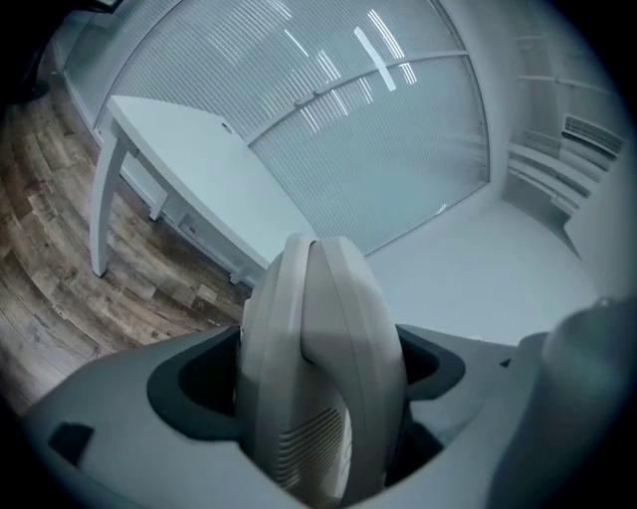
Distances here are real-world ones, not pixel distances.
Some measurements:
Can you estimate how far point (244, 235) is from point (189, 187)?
About 14.0 centimeters apart.
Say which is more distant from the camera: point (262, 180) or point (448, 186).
Point (448, 186) is more distant.
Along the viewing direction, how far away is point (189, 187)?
I'd estimate 20.3 centimeters.
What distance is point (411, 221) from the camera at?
Looks like 104.0 centimeters.
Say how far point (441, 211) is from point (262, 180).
Just about 130.5 centimeters.
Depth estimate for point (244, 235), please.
I'd say 29.7 centimeters.
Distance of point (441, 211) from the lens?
That's 100.2 centimeters.
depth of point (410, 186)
Maybe 87.2 centimeters.
